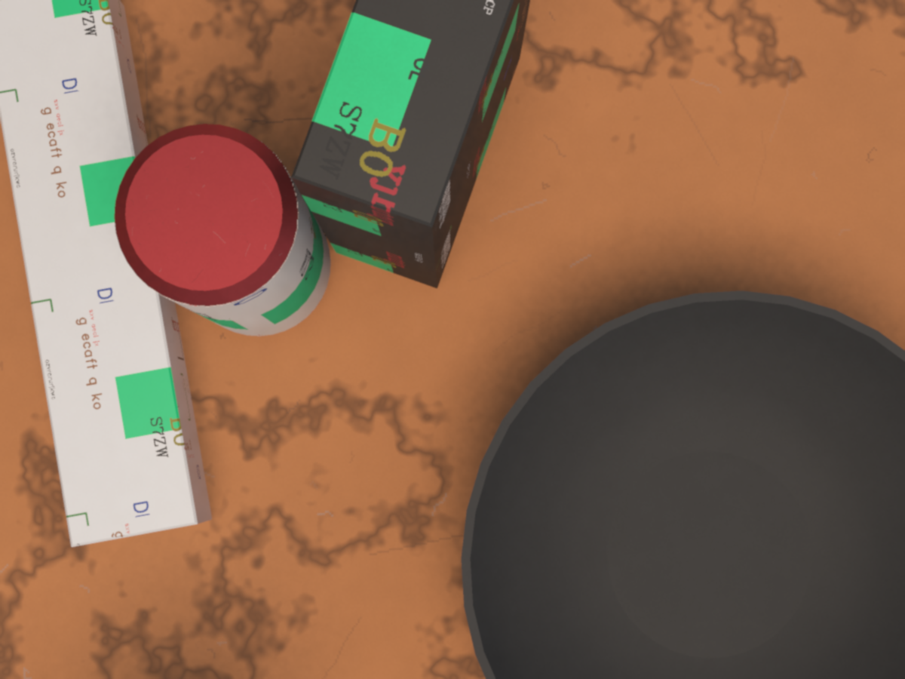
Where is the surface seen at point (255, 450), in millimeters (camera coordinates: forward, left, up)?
(581, 73, -41)

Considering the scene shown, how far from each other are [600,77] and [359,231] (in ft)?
0.48

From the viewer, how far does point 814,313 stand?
1.723ft

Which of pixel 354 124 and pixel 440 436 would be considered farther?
pixel 440 436

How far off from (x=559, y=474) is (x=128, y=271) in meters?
0.17

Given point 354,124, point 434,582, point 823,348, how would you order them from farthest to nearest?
point 434,582, point 823,348, point 354,124

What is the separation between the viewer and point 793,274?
58.6cm

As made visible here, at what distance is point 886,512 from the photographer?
56.3 cm

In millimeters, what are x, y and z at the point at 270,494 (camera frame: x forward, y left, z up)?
(580, 67, -57)

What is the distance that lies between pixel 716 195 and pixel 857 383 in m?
0.09

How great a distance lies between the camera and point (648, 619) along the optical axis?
22.58 inches

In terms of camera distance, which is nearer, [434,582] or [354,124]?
[354,124]

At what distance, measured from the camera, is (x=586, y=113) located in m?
0.59

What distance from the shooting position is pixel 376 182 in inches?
16.50

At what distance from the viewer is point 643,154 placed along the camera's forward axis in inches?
23.18

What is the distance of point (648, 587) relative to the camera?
1.884 feet

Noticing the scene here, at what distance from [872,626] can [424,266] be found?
8.12 inches

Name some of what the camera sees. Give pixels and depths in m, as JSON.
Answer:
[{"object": "box", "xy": [408, 127], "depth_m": 0.420}]
